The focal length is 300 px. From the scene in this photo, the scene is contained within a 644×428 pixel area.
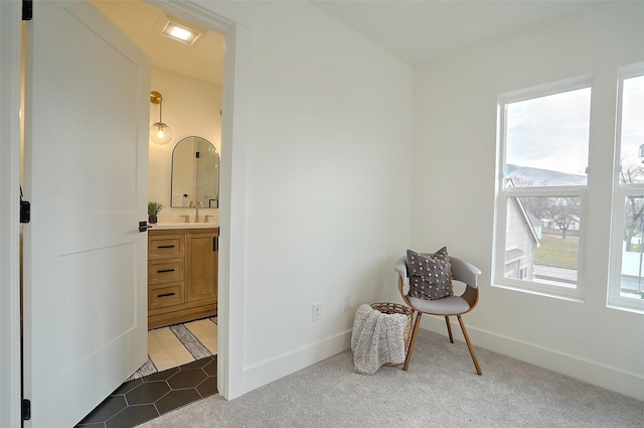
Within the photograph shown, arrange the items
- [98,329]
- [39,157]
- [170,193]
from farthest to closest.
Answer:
[170,193] → [98,329] → [39,157]

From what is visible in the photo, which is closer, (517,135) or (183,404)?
(183,404)

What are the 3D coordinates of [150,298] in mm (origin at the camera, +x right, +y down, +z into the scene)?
(-1507, 742, 2639)

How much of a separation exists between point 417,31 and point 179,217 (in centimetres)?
289

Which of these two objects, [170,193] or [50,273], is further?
[170,193]

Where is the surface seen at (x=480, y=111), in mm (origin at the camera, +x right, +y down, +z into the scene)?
(1323, -857, 2508)

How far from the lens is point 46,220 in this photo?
129cm

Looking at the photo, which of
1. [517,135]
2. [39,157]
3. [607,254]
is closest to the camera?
[39,157]

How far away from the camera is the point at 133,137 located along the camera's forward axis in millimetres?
1854

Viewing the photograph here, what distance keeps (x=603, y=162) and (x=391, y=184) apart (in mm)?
1434

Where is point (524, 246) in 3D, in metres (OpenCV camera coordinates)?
(1.62, 0.26, 2.39)

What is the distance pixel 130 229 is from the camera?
6.04ft

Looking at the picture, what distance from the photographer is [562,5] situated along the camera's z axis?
199 cm

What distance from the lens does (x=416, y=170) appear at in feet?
9.65

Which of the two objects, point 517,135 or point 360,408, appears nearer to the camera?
point 360,408

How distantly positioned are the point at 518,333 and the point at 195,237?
2.86 m

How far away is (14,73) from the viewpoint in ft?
3.67

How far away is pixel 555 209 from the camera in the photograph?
2230 mm

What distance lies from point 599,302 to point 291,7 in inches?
108

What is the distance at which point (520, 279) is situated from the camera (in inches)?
94.2

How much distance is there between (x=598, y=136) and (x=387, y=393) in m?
2.13

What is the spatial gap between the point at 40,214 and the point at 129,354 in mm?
1069

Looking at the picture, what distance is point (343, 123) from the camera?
2295 mm
